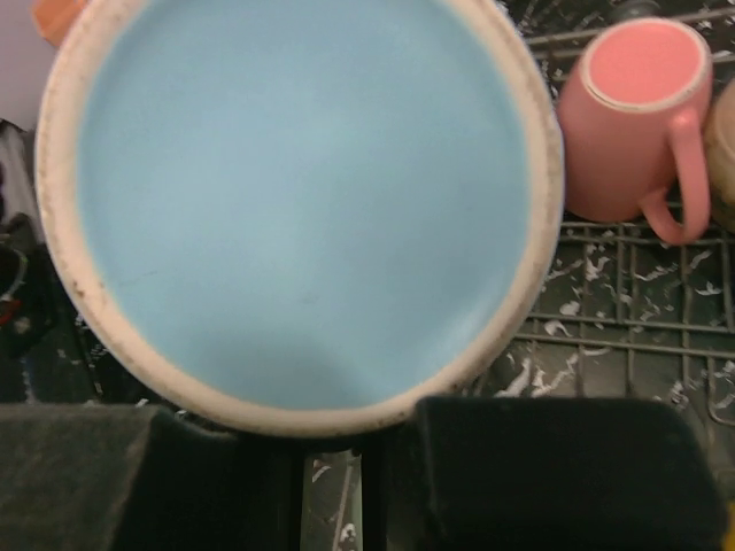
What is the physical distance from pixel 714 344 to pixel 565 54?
255 millimetres

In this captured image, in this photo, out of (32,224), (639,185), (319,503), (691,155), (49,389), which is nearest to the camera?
(691,155)

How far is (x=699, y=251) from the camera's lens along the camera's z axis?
28.8cm

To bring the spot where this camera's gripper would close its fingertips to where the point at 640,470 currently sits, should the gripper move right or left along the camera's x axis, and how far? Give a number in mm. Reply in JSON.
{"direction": "right", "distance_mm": 27}

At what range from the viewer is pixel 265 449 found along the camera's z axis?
0.050 meters

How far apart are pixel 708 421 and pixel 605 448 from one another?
297 millimetres

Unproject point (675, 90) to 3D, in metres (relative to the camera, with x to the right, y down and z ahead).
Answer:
(0.148, -0.092, 0.216)

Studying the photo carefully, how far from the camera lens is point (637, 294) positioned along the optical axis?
294mm

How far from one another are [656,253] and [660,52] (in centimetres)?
13.0

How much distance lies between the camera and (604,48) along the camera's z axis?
23.3 centimetres

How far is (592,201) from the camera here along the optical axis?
289 mm

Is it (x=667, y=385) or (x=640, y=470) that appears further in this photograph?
(x=667, y=385)

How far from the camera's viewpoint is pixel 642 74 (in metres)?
0.223

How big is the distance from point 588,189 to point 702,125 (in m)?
0.065

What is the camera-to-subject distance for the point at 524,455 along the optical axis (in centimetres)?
3.2

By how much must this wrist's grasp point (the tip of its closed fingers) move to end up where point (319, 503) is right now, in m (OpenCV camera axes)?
(-0.027, 0.144, 0.174)

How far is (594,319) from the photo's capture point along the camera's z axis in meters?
0.295

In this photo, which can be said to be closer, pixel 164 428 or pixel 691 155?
pixel 164 428

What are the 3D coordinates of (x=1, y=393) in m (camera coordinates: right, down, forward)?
(-0.399, 0.123, 0.486)

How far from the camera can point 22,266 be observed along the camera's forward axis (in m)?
0.516

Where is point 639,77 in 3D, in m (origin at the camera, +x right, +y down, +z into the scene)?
(0.135, -0.101, 0.223)

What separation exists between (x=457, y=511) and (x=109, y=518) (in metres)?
0.023

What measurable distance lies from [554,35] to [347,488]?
1.331 feet

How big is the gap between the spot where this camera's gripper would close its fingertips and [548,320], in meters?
0.206

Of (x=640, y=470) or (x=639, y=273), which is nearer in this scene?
(x=640, y=470)

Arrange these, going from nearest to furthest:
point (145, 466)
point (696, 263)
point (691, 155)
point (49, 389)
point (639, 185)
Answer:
point (145, 466)
point (691, 155)
point (639, 185)
point (696, 263)
point (49, 389)

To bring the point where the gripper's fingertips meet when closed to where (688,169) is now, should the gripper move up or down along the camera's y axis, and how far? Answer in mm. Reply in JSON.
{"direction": "up", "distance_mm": 73}
